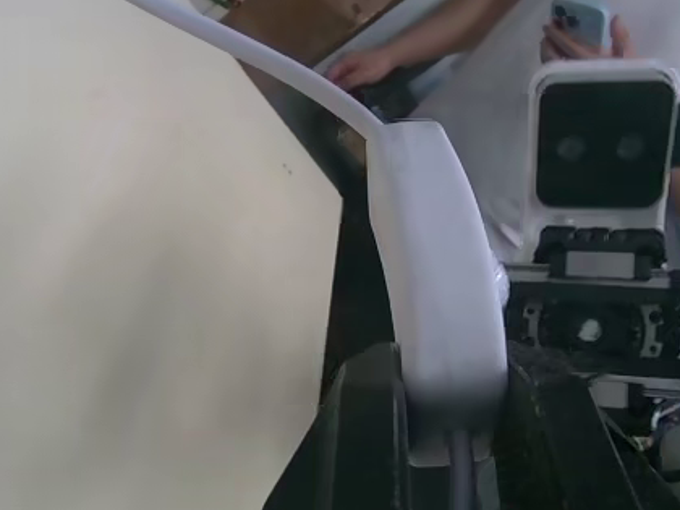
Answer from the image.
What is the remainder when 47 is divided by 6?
The remainder when 47 is divided by 6 is 5.
Is the distance from the camera to the spot at pixel 201,290 greater than the distance to the white shirt located at 648,12?
no
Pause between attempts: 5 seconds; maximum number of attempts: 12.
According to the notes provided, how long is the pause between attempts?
5 seconds
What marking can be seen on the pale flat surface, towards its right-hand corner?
Small dark specks
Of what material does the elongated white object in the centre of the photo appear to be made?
Plastic
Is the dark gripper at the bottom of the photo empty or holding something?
Holding something
